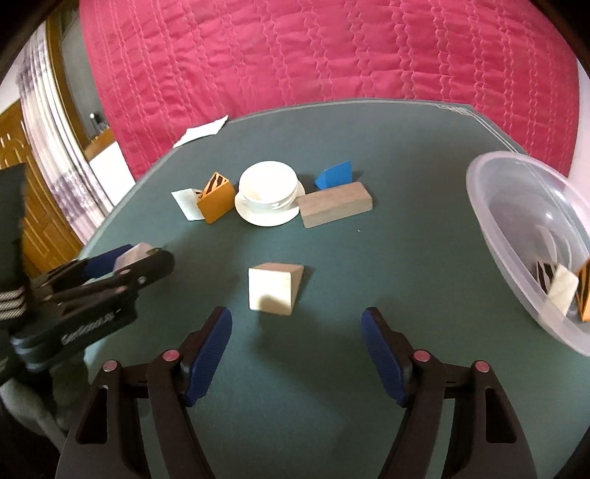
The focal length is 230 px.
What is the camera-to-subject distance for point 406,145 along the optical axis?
0.248 m

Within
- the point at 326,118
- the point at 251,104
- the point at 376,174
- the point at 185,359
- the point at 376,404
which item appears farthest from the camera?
the point at 251,104

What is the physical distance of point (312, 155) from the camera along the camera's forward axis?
0.888 feet

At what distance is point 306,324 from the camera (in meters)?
0.133

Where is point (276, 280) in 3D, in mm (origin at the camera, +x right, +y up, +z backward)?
(-12, -19, -139)

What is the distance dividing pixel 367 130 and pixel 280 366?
1.072 feet

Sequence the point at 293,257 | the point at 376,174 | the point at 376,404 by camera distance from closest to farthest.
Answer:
the point at 376,404 → the point at 293,257 → the point at 376,174

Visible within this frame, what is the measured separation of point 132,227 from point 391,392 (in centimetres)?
35.7

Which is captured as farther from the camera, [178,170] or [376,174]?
[178,170]

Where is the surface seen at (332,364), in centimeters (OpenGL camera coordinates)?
(2.0, -6.3, -11.3)

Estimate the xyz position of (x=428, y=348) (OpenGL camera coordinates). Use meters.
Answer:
(0.075, -0.056, -0.104)

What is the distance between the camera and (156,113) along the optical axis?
1.773 ft

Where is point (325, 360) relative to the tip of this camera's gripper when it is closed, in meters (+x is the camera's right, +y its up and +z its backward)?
(0.015, -0.025, 0.014)

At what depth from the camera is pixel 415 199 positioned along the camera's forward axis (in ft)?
0.595

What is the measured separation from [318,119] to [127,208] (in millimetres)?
390

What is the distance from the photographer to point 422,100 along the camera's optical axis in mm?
386

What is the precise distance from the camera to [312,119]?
37.0 cm

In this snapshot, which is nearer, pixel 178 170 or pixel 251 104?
pixel 178 170

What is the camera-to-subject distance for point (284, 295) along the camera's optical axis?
138 millimetres

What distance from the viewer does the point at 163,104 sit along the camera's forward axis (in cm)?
51.6

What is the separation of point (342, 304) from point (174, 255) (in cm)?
16.6

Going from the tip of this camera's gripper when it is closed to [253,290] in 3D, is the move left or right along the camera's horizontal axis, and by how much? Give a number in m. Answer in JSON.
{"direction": "left", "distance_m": 0.029}

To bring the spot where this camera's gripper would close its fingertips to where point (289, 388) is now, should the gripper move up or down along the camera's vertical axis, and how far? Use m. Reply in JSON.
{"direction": "down", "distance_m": 0.040}

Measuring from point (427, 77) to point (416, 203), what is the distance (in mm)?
444

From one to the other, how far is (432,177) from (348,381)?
0.679 ft

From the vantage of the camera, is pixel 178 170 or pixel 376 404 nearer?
pixel 376 404

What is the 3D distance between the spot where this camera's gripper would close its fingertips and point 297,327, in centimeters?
1.2
